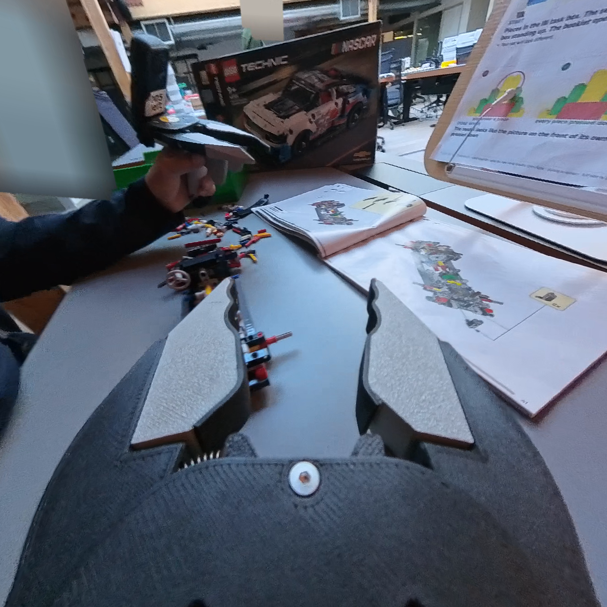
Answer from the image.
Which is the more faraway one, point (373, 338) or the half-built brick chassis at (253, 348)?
The half-built brick chassis at (253, 348)
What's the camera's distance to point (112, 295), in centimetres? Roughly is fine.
35 cm
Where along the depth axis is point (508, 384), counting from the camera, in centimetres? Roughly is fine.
18 cm
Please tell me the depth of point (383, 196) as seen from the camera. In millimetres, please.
445 mm
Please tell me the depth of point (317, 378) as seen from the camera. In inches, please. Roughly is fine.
8 in
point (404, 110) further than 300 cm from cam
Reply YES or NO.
YES
